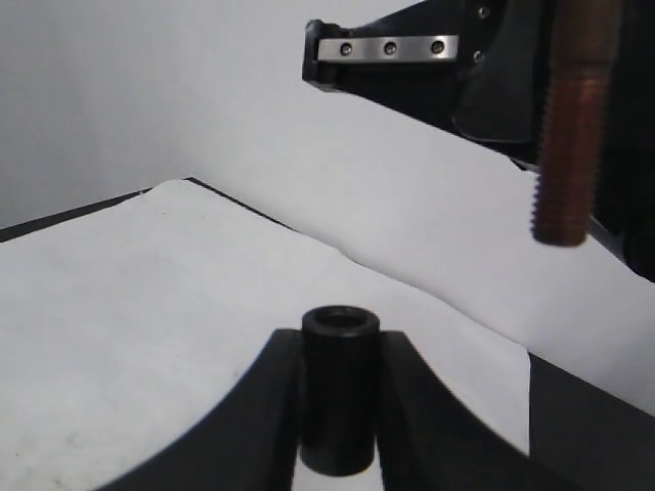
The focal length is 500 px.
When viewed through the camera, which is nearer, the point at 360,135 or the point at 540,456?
the point at 540,456

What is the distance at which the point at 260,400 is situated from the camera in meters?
0.084

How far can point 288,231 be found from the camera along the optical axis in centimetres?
78.5

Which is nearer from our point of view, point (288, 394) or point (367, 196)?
point (288, 394)

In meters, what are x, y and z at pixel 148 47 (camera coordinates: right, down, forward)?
(-0.276, -0.272, 0.785)

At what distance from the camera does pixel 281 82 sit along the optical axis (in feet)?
2.337

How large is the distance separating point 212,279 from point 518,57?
1.765 feet

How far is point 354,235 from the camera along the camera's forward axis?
0.763m

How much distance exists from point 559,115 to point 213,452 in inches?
2.90

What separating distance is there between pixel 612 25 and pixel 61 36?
37.67 inches

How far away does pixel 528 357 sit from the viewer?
27.29 inches

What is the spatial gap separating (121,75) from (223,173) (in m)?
0.231

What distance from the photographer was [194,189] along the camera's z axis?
823mm

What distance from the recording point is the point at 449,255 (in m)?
0.712

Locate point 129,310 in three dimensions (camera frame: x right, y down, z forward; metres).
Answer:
(-0.201, 0.088, 0.515)

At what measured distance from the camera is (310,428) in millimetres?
108

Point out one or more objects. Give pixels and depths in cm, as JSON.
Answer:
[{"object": "black sleeve", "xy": [340, 393], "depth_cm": 10.4}]

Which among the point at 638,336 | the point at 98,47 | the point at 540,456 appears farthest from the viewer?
the point at 98,47
